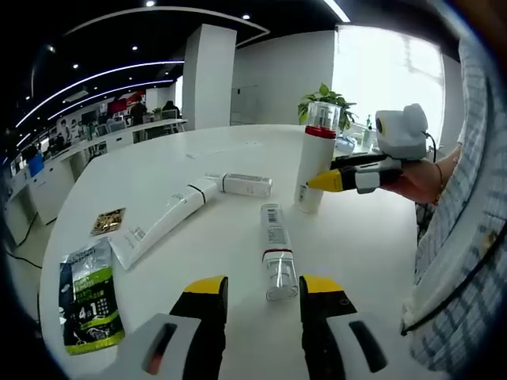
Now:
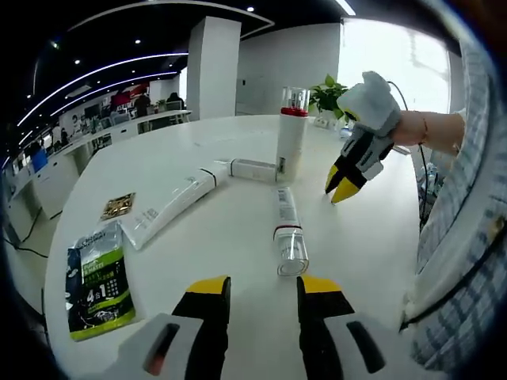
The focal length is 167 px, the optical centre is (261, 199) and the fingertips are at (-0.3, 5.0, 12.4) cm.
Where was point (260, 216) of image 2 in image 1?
[250, 234]
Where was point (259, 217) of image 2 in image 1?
[250, 235]
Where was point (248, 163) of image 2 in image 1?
[240, 178]
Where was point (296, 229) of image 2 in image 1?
[286, 253]
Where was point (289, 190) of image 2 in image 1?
[279, 208]
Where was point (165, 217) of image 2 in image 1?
[153, 236]
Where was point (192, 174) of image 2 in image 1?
[181, 191]
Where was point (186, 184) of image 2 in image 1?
[174, 201]
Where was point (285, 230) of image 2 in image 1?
[274, 255]
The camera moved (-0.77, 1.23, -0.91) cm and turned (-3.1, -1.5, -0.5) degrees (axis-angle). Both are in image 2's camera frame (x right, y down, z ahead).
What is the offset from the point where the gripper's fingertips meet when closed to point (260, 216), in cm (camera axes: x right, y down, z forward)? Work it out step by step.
Same point in image 1: (250, 234)
Lens distortion: small
Corrected for the turn = (250, 234) rotated by (3.1, 1.5, 0.5) degrees = (254, 225)
Disparity in y = 225 − 216 = 9 px, too small to triangulate
Depth by eye ≈ 21.3 cm
Right of the camera = (x − centre x) × depth ÷ focal length = (260 − 261) × 21.3 ÷ 167 = -0.1 cm
Down from the camera = (y − centre y) × depth ÷ focal length = (216 − 199) × 21.3 ÷ 167 = 2.2 cm
Offset = (right, down, depth) − fingertips = (-0.1, 2.2, 21.3) − (-0.3, 5.0, 12.4) = (0.2, -2.8, 8.9) cm
Is that point where the fingertips would close? no
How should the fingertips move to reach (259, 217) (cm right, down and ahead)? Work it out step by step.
Same point in image 1: (250, 235)
Lens distortion: too large to triangulate
Depth by eye ≈ 21.2 cm
Right of the camera = (x − centre x) × depth ÷ focal length = (259 − 261) × 21.2 ÷ 167 = -0.3 cm
Down from the camera = (y − centre y) × depth ÷ focal length = (217 − 199) × 21.2 ÷ 167 = 2.3 cm
Offset = (right, down, depth) − fingertips = (-0.3, 2.3, 21.2) − (-0.3, 5.0, 12.4) = (0.0, -2.7, 8.8) cm
Is that point where the fingertips would close? no
